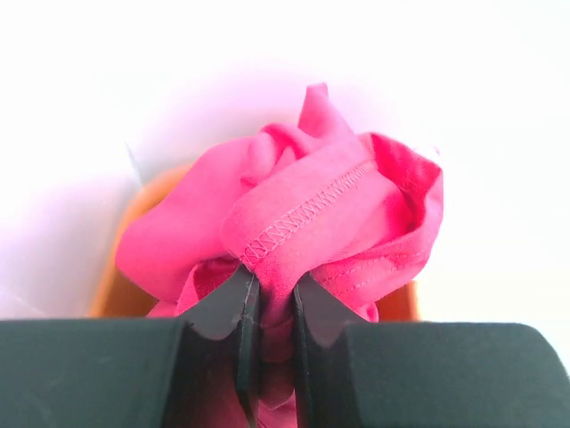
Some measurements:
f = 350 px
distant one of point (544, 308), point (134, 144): point (544, 308)
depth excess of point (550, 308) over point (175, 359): 45 cm
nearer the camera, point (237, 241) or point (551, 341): point (237, 241)
